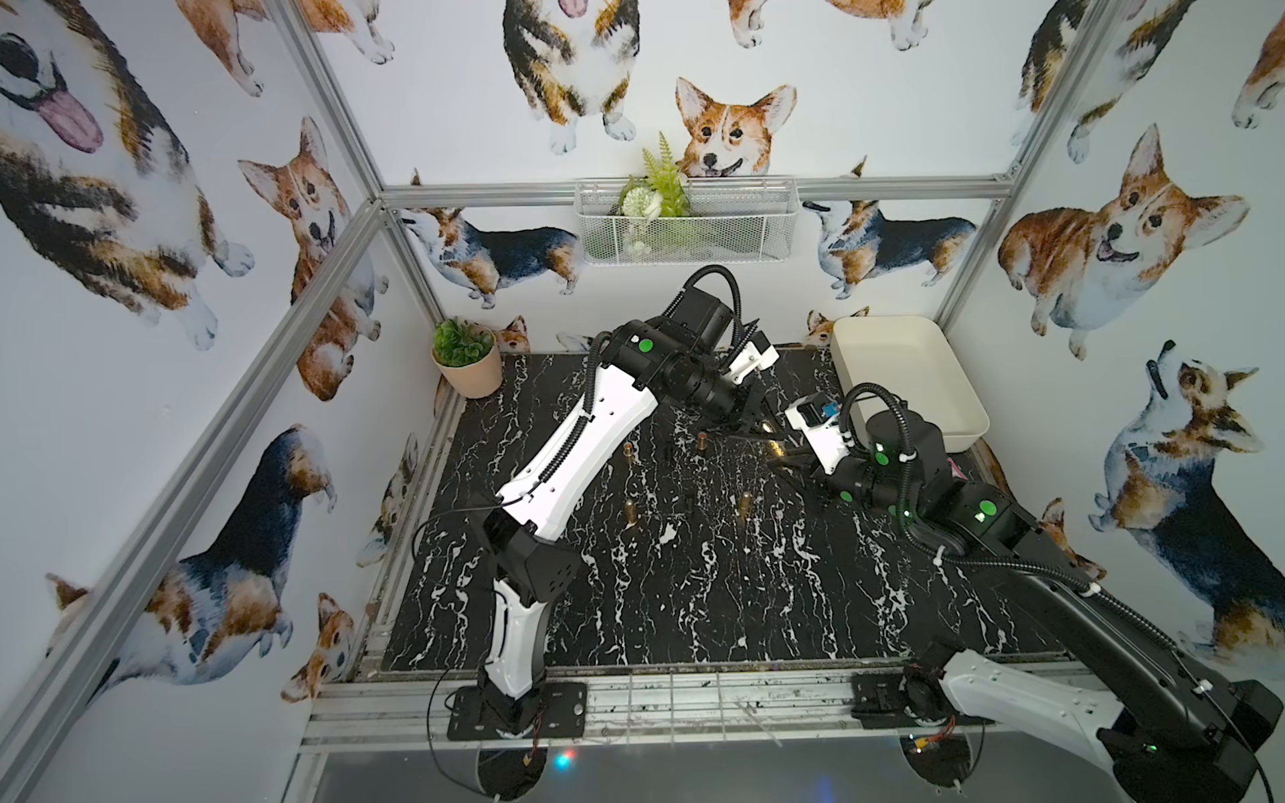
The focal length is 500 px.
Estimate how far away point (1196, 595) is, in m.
0.652
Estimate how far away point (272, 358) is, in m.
0.657
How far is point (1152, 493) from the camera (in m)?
0.711
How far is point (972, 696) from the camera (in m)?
0.606
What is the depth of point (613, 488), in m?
0.999
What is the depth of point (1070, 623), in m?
0.440
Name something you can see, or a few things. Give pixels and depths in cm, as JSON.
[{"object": "aluminium front rail frame", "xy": [739, 707], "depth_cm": 76.2}, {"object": "artificial fern with white flower", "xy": [659, 191], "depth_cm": 83.2}, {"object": "small potted green plant", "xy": [468, 354], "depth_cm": 105.2}]
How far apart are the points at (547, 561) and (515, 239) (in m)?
0.762
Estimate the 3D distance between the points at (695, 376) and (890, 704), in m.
0.590
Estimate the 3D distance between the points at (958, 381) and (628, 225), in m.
0.783
